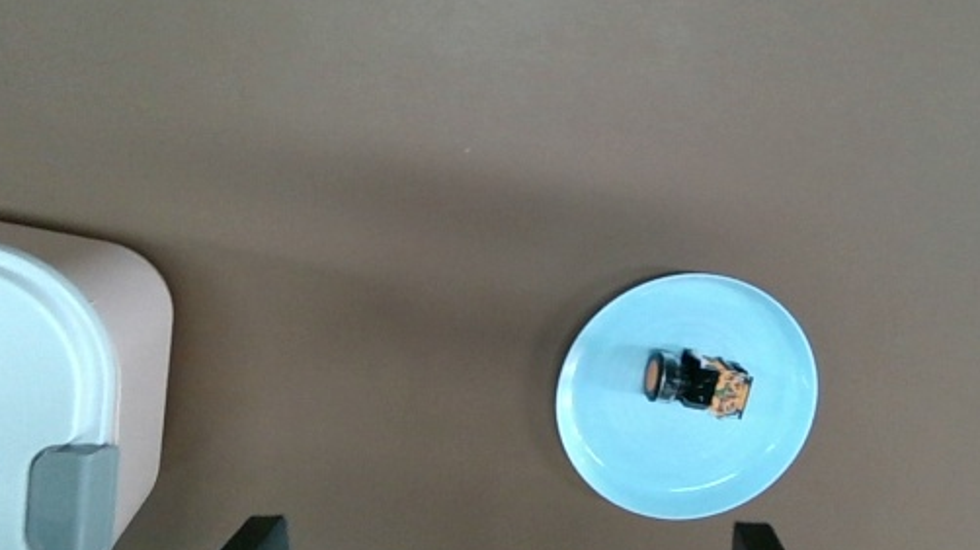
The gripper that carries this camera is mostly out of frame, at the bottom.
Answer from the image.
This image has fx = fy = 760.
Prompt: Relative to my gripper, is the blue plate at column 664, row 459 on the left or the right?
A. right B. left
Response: A

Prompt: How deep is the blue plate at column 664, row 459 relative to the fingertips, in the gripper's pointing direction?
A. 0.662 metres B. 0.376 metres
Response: B

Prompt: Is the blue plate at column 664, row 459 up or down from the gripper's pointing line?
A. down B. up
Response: A

